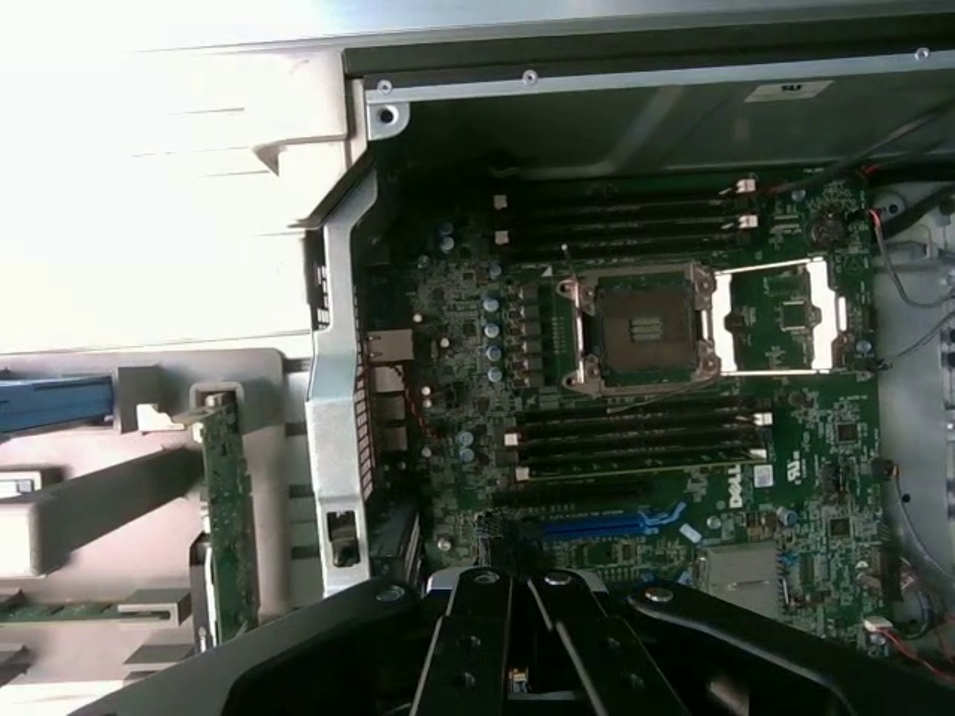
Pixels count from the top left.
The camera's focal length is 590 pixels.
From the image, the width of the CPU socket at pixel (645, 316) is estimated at 8.3 centimetres.
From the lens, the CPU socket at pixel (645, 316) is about 35.0 centimetres away.
